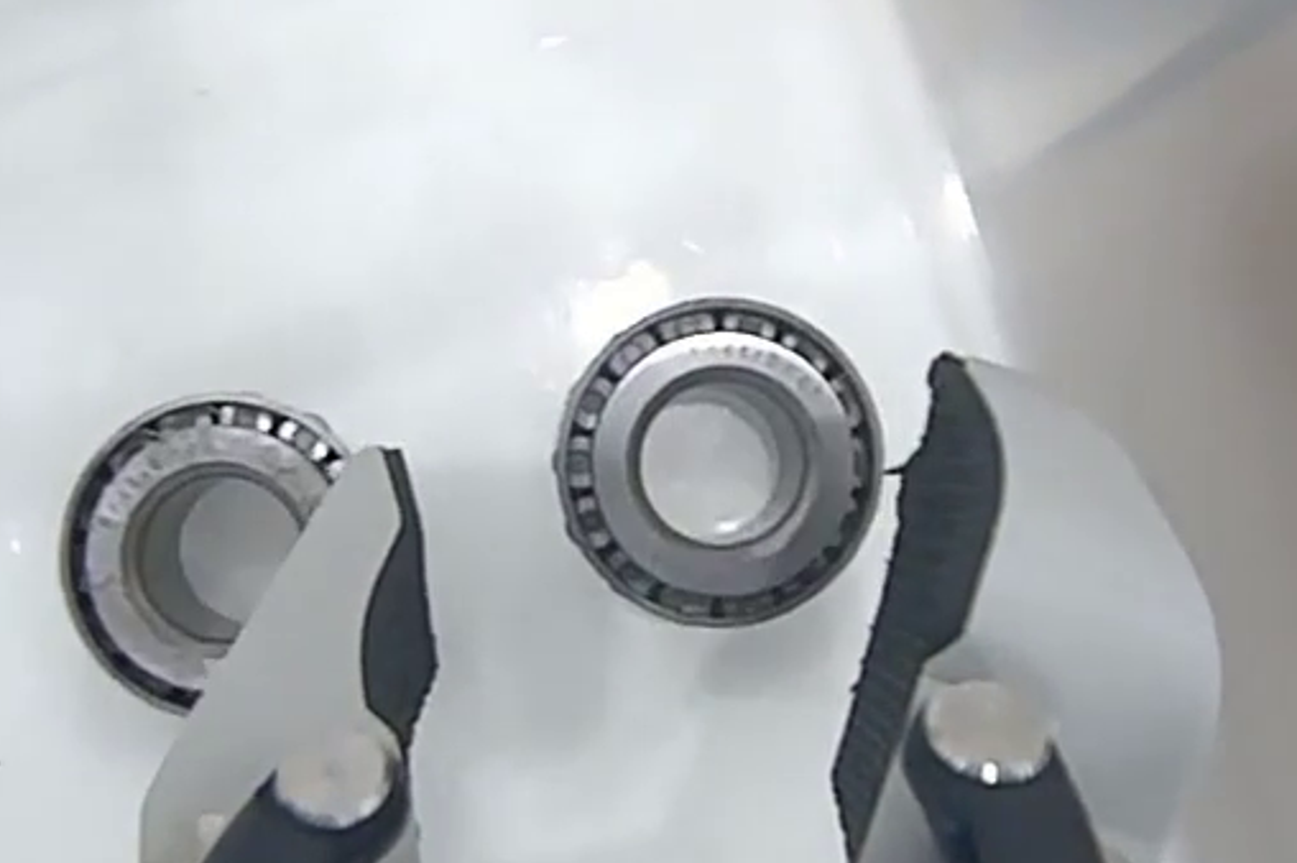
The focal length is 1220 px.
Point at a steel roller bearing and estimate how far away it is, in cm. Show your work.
Location: (716, 458)
Edge pixels: (716, 300), (716, 626)
Span in the image = 626 - 300 = 326 px
Physical span: about 3.9 cm
Depth = focal length * physical span / span in the image = 1220 * 3.9 / 326 = 14.6 cm
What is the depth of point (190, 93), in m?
0.16
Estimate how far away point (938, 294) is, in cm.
15.7
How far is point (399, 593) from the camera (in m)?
0.11
